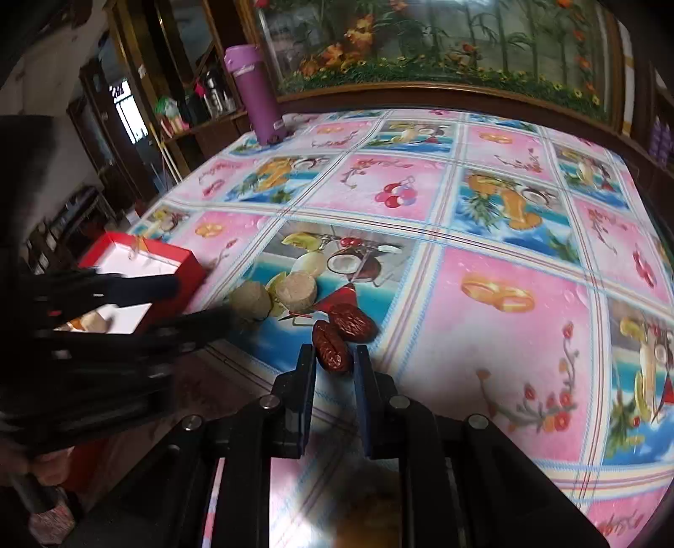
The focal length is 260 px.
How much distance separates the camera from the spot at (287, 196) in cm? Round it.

27 cm

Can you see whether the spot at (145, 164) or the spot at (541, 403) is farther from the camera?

the spot at (145, 164)

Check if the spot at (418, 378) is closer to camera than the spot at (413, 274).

yes

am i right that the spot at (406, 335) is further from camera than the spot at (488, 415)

yes

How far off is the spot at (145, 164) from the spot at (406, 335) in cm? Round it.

427 cm

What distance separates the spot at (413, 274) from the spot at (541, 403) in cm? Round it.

12 cm

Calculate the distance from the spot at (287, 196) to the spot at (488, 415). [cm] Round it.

27 cm

